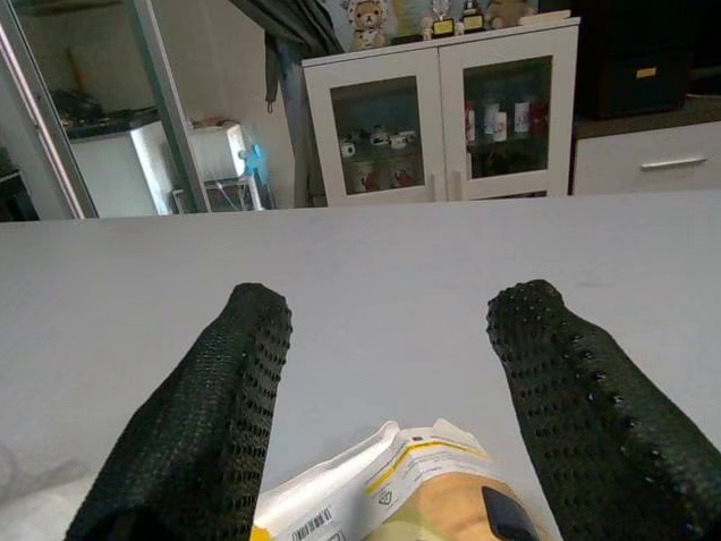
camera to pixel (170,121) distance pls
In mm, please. 1406 mm.
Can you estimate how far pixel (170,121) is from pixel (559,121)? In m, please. 1.119 m.
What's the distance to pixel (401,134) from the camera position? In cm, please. 115.8 cm.
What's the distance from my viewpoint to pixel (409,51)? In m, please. 1.062 m.
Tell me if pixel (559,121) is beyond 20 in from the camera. Yes.
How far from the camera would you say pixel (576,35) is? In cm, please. 101.5 cm.
